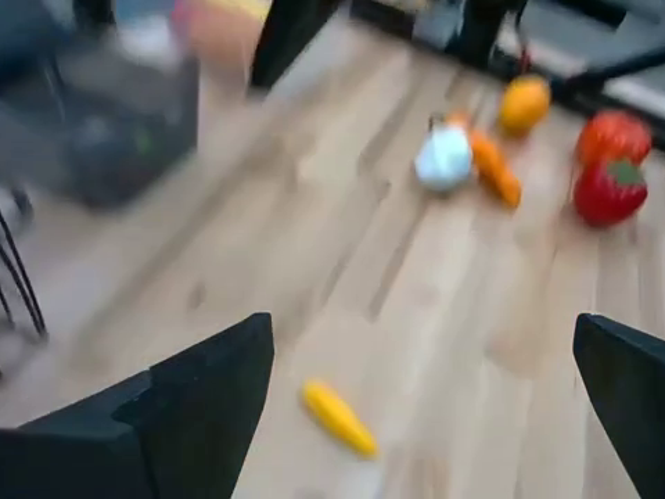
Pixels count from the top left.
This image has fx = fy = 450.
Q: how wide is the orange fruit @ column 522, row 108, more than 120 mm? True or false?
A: false
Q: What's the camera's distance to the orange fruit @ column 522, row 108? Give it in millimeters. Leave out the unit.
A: 528
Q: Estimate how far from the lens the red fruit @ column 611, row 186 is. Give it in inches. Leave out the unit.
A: 17.4
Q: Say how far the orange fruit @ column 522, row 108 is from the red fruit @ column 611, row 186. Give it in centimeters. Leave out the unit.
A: 14.8
